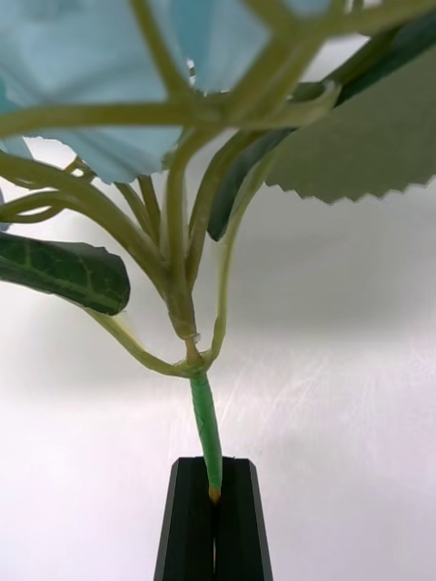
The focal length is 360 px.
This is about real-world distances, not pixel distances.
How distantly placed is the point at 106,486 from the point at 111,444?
0.091ft

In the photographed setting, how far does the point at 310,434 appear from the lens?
0.761ft

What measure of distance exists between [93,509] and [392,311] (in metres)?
0.24

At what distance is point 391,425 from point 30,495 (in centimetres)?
24.9

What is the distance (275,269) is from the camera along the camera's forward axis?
0.24m

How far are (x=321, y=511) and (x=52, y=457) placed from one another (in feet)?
0.61

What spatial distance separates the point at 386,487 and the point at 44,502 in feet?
0.75

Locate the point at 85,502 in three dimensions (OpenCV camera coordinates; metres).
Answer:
(-0.088, 0.144, 0.239)

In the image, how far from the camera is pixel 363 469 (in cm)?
22.5

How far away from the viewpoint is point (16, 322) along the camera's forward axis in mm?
260

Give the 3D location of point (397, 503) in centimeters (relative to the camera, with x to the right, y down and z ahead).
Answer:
(11.3, 13.3, 22.0)

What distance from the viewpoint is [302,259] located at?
0.24 m

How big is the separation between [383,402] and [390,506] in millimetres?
64

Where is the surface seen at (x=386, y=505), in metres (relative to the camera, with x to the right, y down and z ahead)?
(0.107, 0.135, 0.221)

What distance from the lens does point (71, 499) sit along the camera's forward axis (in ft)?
0.79

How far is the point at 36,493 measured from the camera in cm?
24.6

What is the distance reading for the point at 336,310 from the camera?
235mm

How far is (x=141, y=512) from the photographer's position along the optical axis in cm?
23.3
